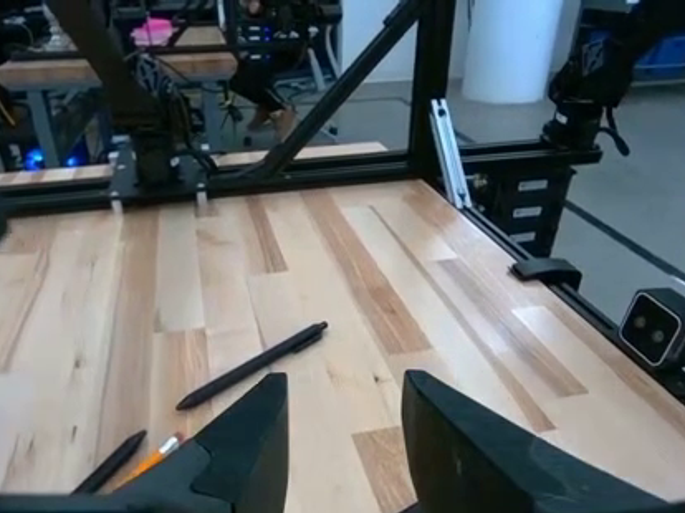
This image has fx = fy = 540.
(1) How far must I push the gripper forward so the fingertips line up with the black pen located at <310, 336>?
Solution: 308 millimetres.
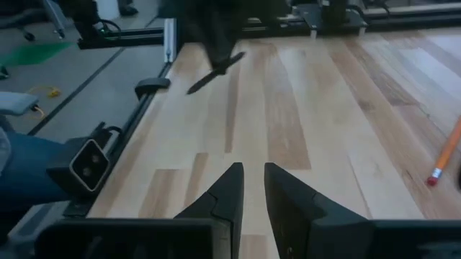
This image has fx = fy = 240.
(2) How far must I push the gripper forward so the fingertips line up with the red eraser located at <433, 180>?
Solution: 101 millimetres.
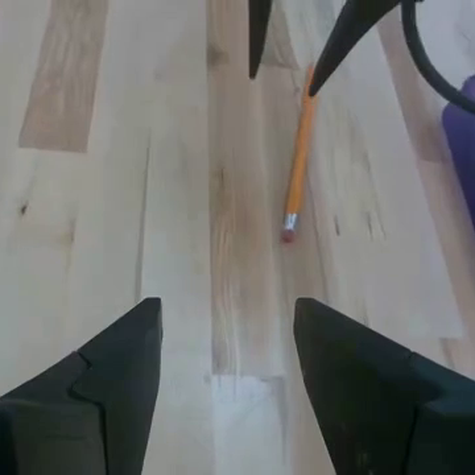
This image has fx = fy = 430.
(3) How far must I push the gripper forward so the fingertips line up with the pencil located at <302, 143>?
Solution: 245 millimetres.
